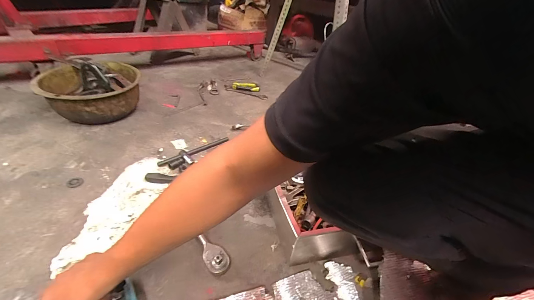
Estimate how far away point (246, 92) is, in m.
1.170
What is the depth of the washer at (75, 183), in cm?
62.8
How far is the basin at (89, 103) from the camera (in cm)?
87.5
